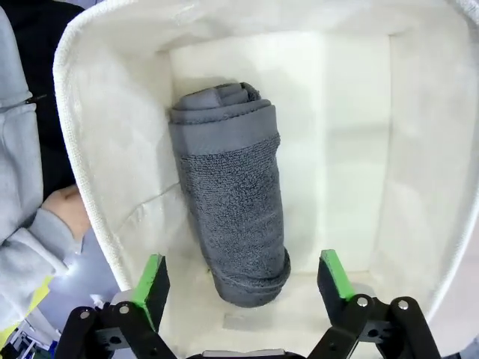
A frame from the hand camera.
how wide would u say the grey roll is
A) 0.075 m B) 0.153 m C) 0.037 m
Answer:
A
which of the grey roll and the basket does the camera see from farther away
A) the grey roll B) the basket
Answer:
A
